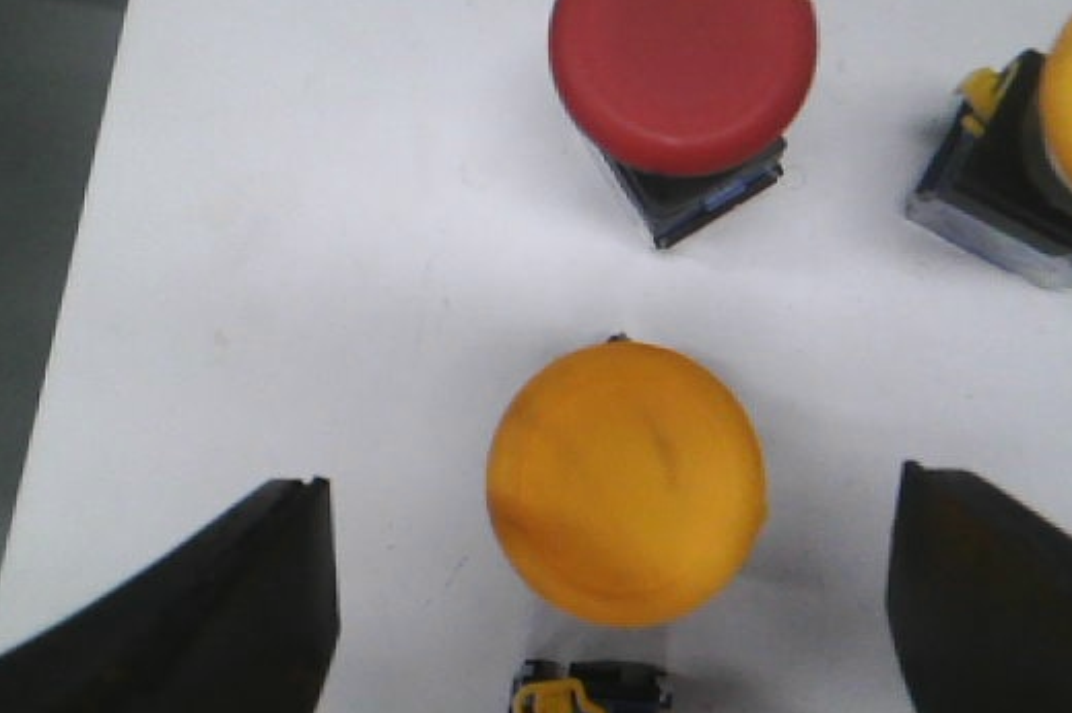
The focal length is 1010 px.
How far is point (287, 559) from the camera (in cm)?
10.1
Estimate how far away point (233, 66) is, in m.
0.223
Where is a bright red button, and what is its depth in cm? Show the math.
Location: (681, 21)
Edge pixels: (551, 44), (815, 44)
Span in the image = 815 - 551 = 264 px
Physical span ~ 3.7 cm
Distance from the camera = focal length * physical span / span in the image = 1010 * 3.7 / 264 = 14.2 cm
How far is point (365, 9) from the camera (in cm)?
22.3
